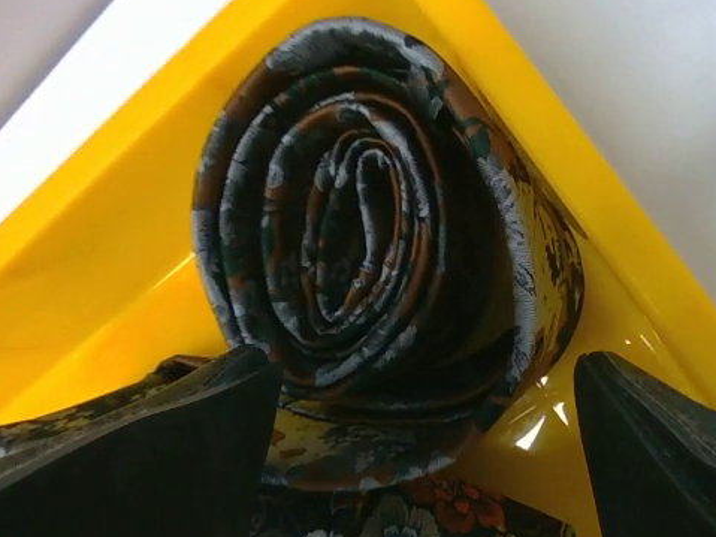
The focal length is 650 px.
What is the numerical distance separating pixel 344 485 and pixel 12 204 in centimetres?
21.2

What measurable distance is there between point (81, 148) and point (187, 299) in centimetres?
7.1

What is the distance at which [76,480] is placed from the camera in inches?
2.97

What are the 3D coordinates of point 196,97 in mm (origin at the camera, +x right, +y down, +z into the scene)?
(-41, -44, 176)

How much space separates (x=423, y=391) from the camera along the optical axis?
15.4 cm

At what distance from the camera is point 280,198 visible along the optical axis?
0.560 ft

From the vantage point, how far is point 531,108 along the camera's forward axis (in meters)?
0.136

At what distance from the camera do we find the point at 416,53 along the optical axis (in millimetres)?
139

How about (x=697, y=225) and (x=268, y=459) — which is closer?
(x=268, y=459)

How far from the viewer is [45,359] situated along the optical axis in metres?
0.255

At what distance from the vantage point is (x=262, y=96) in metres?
0.162

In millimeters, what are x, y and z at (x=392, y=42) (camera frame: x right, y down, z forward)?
(8, -49, 142)

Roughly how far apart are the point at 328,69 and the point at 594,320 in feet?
0.329

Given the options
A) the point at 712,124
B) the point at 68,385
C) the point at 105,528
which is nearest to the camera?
the point at 105,528

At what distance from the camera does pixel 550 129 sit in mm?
134

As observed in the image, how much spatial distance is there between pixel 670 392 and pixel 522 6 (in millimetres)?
141

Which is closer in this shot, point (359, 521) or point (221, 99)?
point (359, 521)

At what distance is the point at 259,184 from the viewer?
0.169 meters

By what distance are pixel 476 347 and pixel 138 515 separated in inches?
3.83

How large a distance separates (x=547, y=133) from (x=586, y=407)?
0.059 m

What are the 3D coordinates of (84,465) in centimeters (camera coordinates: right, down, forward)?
(-3.2, 2.4, 8.1)

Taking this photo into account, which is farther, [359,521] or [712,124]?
[712,124]

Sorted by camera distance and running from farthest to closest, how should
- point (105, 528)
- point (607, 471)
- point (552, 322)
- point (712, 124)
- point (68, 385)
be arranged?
point (68, 385)
point (712, 124)
point (552, 322)
point (607, 471)
point (105, 528)
